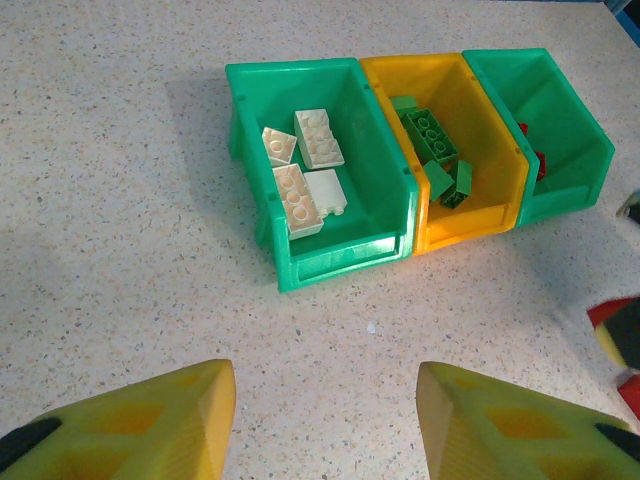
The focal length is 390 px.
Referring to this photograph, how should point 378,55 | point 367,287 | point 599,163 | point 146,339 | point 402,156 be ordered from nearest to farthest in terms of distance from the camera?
point 146,339 → point 402,156 → point 367,287 → point 599,163 → point 378,55

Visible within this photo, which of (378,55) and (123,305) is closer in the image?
(123,305)

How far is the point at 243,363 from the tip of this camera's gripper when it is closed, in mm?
219

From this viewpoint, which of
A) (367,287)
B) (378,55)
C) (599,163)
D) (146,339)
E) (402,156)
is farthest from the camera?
(378,55)

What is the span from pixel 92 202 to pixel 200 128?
0.119 metres

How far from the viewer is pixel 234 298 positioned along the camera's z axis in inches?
12.36

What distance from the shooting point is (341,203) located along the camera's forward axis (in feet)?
1.164

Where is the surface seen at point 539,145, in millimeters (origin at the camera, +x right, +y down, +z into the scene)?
(256, -109, 450)

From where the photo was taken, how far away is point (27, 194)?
0.307 metres

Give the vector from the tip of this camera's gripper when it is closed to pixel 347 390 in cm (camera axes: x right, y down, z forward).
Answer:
(2.0, 8.5, 21.3)

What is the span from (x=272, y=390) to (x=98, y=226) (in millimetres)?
190

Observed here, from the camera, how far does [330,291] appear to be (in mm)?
337

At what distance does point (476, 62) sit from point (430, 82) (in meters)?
0.048

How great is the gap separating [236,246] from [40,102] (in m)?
0.219

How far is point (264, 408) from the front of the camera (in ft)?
0.938

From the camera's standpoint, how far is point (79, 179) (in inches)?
12.70

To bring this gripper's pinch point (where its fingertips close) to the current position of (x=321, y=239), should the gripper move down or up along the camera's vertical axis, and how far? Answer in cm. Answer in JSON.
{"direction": "up", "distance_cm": 3.4}

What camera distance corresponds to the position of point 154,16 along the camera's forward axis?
41.8 centimetres

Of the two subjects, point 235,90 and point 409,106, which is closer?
point 235,90

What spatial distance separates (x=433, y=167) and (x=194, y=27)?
11.86 inches

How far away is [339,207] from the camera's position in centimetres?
35.6

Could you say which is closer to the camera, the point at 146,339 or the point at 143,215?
the point at 146,339

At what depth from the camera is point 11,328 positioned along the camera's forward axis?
26.7 centimetres

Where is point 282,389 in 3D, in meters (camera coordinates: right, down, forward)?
(-0.028, 0.114, 0.295)

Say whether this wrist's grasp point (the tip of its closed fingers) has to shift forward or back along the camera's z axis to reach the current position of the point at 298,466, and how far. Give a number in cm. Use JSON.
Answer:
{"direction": "forward", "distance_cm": 18.3}

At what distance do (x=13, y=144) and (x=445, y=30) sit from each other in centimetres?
52.6

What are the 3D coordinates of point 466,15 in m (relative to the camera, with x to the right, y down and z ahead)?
(0.215, -0.329, 0.566)
